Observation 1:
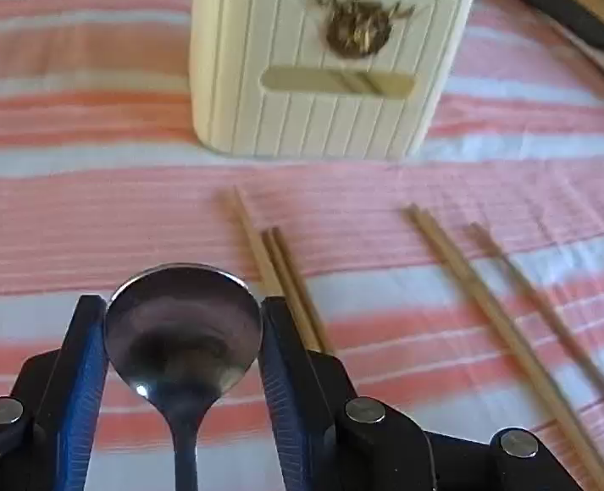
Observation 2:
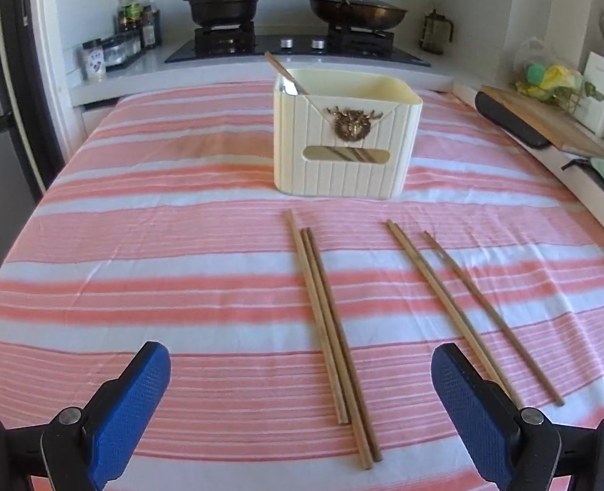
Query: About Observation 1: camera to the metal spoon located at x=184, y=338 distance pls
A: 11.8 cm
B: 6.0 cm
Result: A: 11.8 cm
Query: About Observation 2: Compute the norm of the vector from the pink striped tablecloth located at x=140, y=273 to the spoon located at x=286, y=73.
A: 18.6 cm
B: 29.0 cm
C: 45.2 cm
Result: B: 29.0 cm
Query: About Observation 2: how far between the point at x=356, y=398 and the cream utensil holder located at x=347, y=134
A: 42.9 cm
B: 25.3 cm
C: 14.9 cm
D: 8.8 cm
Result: B: 25.3 cm
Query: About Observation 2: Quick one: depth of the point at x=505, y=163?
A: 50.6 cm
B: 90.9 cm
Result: A: 50.6 cm
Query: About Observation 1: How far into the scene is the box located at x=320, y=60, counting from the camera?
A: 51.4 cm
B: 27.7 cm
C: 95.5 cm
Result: B: 27.7 cm
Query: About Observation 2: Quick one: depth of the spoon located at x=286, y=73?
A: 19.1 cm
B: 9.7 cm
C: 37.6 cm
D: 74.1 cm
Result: C: 37.6 cm
